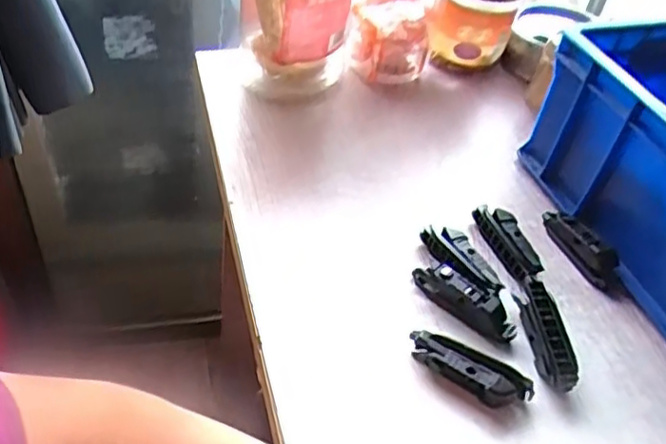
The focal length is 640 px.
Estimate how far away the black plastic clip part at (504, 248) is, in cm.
48.3
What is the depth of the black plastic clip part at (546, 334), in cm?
42.1
